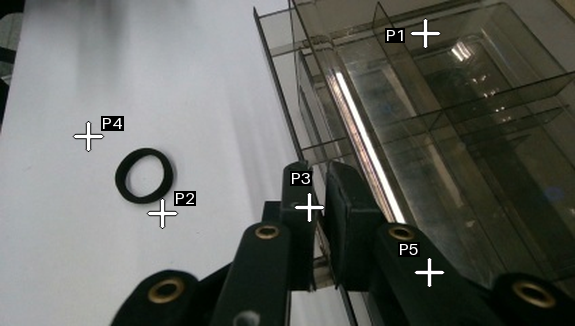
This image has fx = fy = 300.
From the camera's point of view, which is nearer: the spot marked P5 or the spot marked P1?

spot marked P5

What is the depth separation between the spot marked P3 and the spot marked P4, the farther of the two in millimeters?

178

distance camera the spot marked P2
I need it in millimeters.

217

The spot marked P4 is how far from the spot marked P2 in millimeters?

108

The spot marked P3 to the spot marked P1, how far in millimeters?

160

